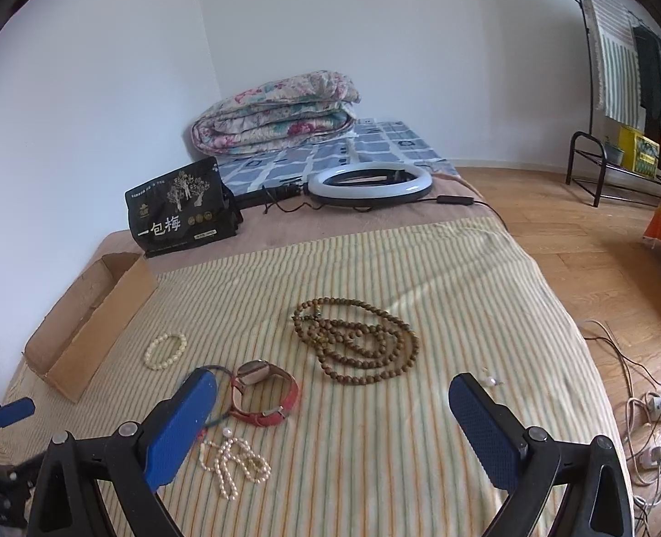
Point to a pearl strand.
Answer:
[226,452]

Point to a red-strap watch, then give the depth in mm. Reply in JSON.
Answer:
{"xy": [265, 399], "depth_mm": 229}

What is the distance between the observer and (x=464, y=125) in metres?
1.415

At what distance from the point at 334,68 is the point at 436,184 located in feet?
4.039

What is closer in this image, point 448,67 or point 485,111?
point 448,67

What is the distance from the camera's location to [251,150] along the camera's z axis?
3.748ft

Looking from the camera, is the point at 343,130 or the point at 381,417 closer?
the point at 381,417

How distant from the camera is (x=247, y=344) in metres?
0.282

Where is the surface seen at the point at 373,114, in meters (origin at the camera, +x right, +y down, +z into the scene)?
(0.248, -0.901, 1.447)

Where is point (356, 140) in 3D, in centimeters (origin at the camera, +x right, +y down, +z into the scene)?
(10.9, -53.8, 108.7)

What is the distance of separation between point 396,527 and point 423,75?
1.784 m

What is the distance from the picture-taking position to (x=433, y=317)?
27.0 cm

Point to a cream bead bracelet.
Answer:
[166,350]

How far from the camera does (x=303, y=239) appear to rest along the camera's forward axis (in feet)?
1.455

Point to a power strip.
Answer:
[657, 410]

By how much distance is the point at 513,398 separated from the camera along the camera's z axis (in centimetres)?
18.1

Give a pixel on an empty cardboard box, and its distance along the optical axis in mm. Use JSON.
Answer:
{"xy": [92, 321], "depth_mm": 274}

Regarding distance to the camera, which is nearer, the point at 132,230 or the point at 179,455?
the point at 179,455

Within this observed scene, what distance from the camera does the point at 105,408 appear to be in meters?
0.224

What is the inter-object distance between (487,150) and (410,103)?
573 mm

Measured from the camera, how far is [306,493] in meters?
0.155

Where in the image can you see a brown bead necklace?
(357, 339)

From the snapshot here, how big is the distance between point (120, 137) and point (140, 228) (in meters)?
0.553
